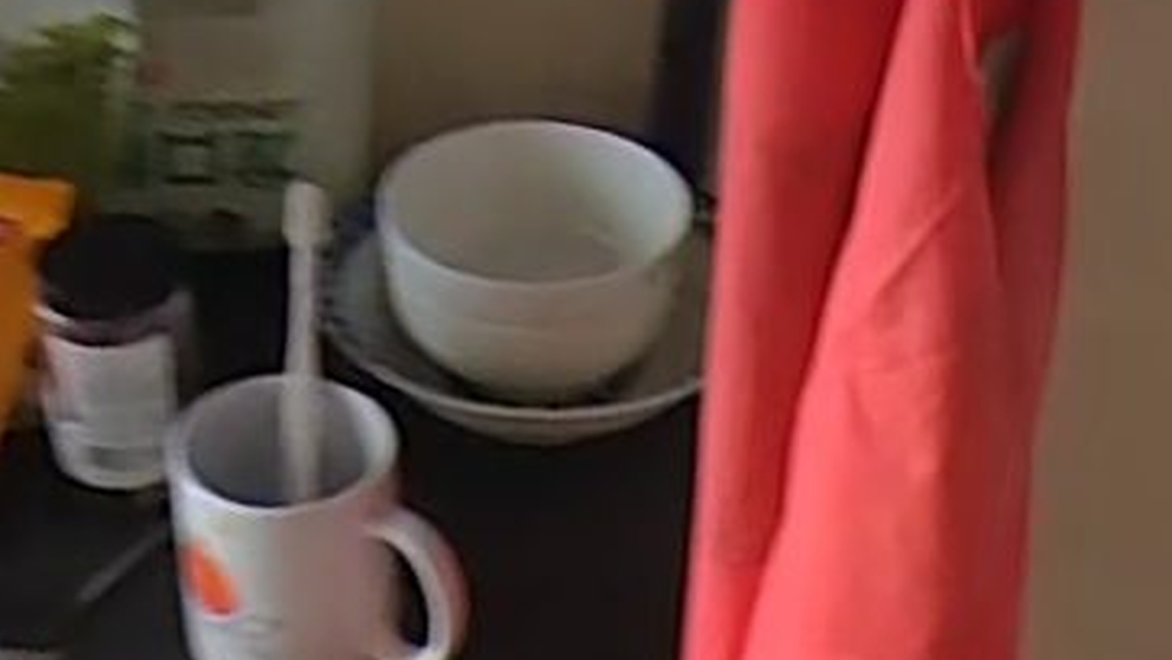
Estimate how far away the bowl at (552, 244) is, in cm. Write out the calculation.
Opposite edges: (375, 229), (694, 229)
True size ≈ 14.8 cm
Size in the image = 694 − 375 = 319 px
Focal length ≈ 1820 px
Depth = focal length × true size / size in the image = 1820 × 14.8 / 319 = 84.4 cm
